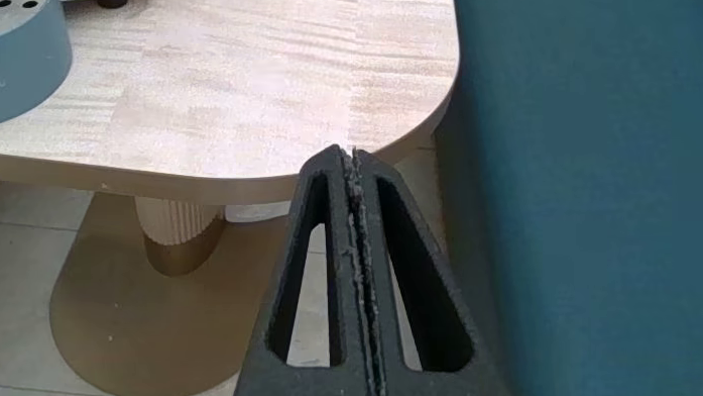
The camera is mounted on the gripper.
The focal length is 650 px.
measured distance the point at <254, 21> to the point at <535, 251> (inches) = 18.0
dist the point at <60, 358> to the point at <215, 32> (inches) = 31.6
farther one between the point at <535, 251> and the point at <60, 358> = point at <60, 358>
